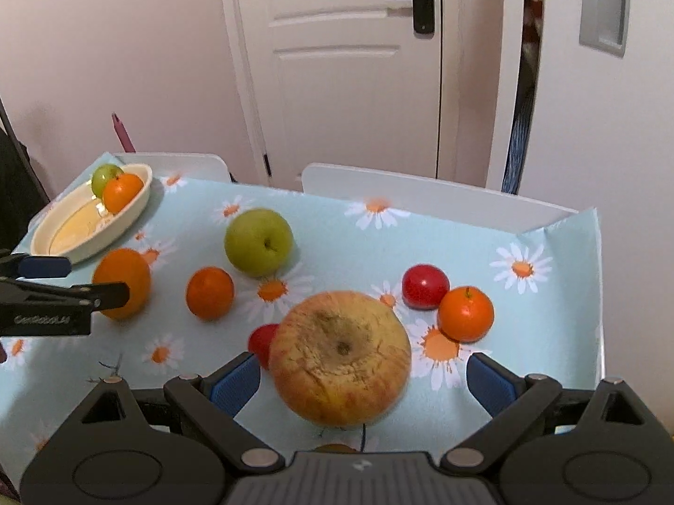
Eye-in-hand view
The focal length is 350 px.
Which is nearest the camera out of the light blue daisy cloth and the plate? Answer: The light blue daisy cloth.
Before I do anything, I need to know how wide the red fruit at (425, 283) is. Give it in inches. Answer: 1.3 in.
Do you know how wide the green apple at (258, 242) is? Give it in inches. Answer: 2.1 in.
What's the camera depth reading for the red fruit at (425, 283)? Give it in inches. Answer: 9.1 in.
